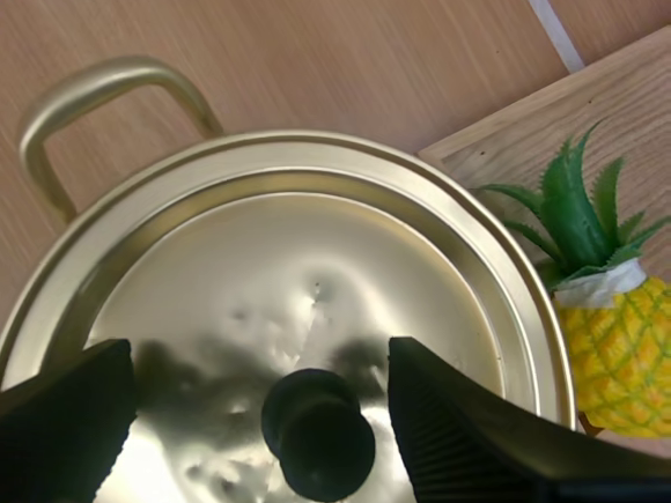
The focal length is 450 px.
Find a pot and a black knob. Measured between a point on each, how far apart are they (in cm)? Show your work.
Pot: pixel (263, 256), depth ≈ 13.3 cm
Black knob: pixel (317, 433), depth ≈ 10.1 cm
Gap across the image ≈ 4.2 cm
Depth gap = 13.3 − 10.1 = 3.2 cm
Distance = √(gap across the image² + depth gap²) = √(4.2² + 3.2²) = 5.3 cm
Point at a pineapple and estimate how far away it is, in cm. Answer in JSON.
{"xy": [613, 309], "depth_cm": 17.3}
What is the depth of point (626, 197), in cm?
24.2
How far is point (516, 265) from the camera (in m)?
0.14
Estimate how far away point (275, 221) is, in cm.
13.5
